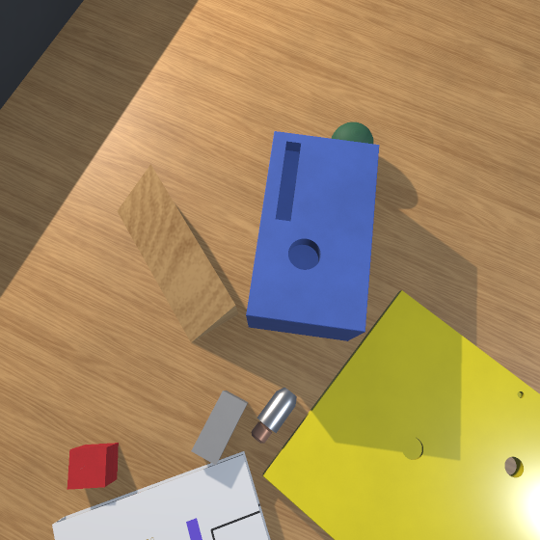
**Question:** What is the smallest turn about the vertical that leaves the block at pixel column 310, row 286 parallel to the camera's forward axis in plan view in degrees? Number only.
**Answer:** 4

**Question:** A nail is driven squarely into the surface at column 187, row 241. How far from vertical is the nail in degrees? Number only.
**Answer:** 43

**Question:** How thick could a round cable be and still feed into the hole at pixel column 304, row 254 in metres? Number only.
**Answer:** 0.03

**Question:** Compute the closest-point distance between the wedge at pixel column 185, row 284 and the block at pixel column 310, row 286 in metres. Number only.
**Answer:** 0.01

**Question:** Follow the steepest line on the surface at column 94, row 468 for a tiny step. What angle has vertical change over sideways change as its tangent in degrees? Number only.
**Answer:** 0

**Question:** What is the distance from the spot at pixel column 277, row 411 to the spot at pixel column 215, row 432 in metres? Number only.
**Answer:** 0.05

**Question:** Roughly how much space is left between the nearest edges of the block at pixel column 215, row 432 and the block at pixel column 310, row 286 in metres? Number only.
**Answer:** 0.06

